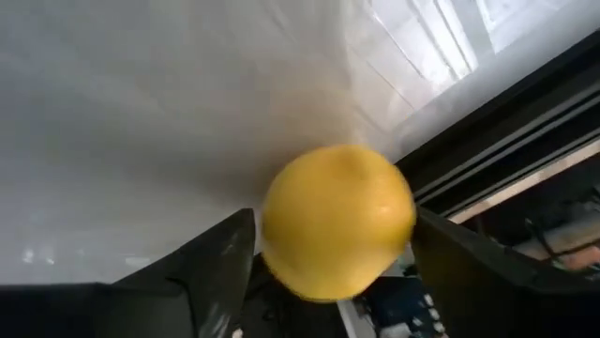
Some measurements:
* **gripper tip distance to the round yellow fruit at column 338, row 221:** 1.5 cm
